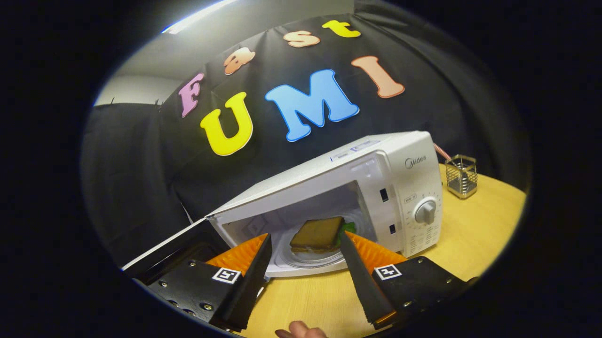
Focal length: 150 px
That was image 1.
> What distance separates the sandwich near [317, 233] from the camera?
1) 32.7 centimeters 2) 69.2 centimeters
1) 32.7 centimeters
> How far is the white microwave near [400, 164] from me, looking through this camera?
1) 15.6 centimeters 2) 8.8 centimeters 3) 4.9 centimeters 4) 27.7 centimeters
1) 15.6 centimeters
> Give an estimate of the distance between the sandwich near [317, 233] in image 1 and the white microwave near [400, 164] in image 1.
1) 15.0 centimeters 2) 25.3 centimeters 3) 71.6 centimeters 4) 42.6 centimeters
2) 25.3 centimeters
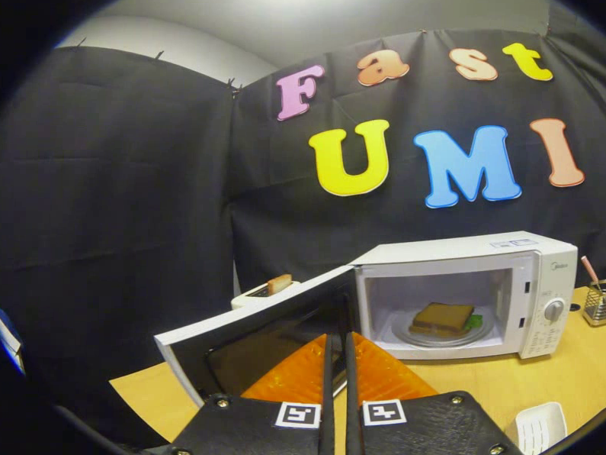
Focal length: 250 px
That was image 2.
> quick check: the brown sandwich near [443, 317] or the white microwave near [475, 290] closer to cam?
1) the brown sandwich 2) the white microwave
1) the brown sandwich
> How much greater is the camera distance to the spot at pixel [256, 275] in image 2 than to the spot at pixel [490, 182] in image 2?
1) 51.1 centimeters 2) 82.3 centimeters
1) 51.1 centimeters
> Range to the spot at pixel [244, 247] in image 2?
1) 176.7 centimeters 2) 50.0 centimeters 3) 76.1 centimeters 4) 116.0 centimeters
4) 116.0 centimeters
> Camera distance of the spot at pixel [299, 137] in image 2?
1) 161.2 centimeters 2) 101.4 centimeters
2) 101.4 centimeters
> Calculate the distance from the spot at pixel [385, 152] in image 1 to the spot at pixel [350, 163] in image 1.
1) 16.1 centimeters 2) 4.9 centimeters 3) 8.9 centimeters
2) 4.9 centimeters
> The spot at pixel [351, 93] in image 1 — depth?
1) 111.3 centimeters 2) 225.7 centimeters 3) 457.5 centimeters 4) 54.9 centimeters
4) 54.9 centimeters
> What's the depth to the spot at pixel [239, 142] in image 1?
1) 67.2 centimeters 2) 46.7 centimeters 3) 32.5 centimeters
1) 67.2 centimeters
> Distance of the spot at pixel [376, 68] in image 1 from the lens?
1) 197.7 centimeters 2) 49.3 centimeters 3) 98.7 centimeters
2) 49.3 centimeters
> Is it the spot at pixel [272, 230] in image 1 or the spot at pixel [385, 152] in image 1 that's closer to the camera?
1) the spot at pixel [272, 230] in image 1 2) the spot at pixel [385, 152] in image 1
2) the spot at pixel [385, 152] in image 1
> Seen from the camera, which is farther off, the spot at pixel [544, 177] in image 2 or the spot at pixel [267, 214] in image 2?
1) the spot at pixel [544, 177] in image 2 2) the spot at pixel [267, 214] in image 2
2) the spot at pixel [267, 214] in image 2
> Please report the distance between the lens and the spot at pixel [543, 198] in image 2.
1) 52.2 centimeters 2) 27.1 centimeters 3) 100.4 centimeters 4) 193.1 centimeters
1) 52.2 centimeters
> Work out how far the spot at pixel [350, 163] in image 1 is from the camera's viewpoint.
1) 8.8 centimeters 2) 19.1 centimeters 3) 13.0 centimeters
2) 19.1 centimeters
